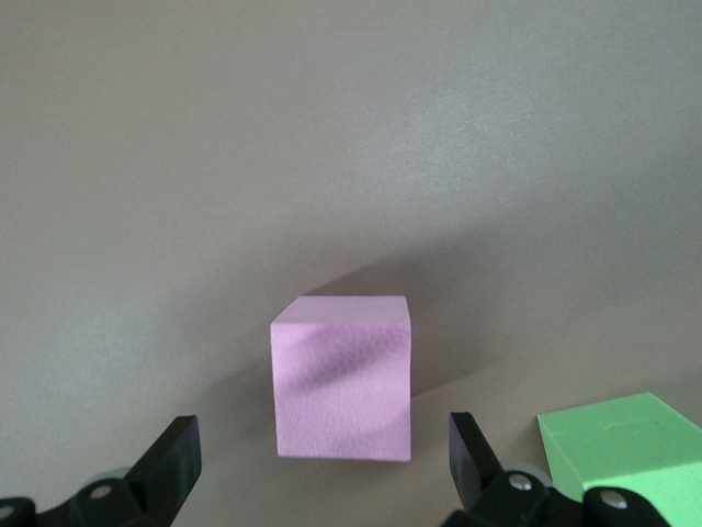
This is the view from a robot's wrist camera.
- depth at the green block @ 625,450 (inches): 7.5
- farther item, the surface at 250,400 vs the surface at 466,417: surface at 250,400
- the green block @ 625,450 → the surface at 466,417 length (inches): 4.1
- the surface at 215,100 to the surface at 257,300 dist (inches): 4.4
